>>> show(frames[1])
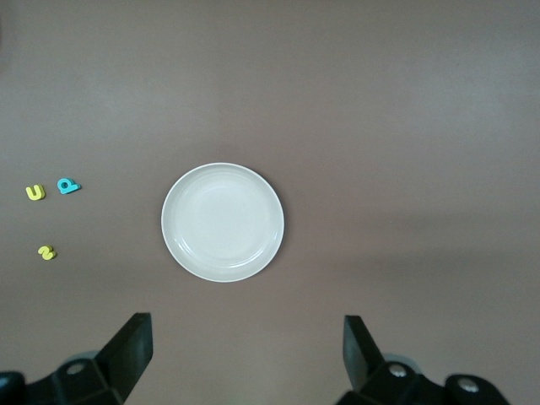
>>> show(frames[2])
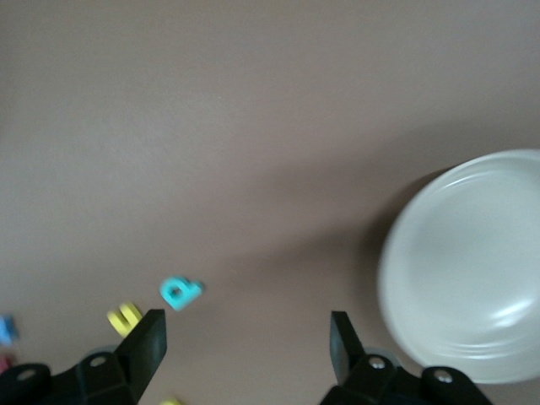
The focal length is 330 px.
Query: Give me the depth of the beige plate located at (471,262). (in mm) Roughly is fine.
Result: approximately 283 mm
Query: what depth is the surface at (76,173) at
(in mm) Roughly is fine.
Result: approximately 279 mm
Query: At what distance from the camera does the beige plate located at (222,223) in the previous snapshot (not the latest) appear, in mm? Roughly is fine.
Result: approximately 548 mm
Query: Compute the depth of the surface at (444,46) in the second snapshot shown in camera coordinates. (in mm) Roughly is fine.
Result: approximately 260 mm
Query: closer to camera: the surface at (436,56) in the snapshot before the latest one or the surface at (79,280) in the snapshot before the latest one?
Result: the surface at (436,56) in the snapshot before the latest one
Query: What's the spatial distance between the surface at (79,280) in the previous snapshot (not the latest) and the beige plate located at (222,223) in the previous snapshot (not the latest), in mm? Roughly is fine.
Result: approximately 284 mm
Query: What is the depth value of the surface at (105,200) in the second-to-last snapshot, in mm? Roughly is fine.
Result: approximately 552 mm
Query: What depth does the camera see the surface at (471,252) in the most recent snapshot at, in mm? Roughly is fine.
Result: approximately 282 mm
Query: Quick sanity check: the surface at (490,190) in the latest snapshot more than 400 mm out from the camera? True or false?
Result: false
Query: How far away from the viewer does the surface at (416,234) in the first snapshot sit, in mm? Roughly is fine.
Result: approximately 549 mm
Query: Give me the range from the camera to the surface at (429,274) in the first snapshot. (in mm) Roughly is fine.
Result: approximately 560 mm
